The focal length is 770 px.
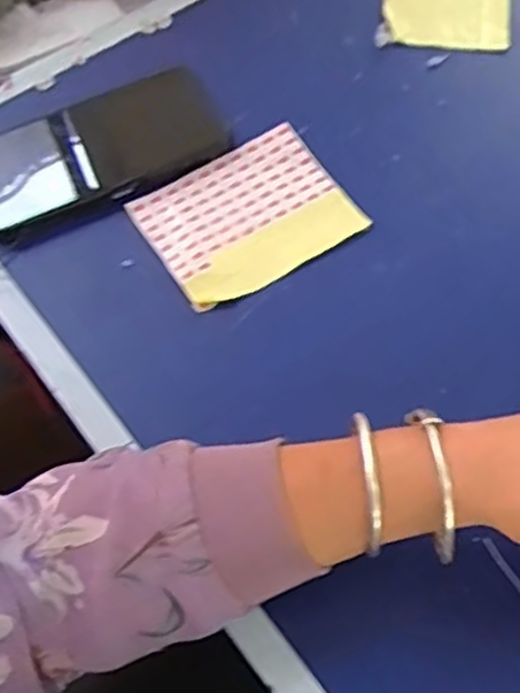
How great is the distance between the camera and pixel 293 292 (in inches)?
18.41

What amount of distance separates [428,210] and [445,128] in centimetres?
7.2

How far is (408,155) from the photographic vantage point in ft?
1.678

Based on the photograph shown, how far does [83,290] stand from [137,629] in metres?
0.224

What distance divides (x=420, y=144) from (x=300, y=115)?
3.32 inches

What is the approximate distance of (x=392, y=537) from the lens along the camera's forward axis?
0.329 meters

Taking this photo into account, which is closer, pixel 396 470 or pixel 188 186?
pixel 396 470

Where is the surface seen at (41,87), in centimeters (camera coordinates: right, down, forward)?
(-14.6, -17.6, 56.3)

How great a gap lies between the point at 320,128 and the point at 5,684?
386 millimetres

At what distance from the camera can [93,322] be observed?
0.481 m

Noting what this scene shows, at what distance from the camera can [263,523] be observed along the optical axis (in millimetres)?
323

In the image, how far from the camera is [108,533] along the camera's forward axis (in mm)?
337

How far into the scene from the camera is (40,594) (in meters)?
0.330

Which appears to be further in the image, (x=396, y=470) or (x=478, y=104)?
(x=478, y=104)

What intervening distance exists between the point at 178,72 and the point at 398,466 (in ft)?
1.117

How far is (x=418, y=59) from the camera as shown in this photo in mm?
553

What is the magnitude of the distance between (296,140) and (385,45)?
10.6cm

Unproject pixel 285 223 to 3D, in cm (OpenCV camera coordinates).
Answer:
(1.8, -7.6, 49.0)

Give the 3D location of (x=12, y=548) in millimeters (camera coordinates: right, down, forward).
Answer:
(-105, 88, 337)

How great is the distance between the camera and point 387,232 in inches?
18.97
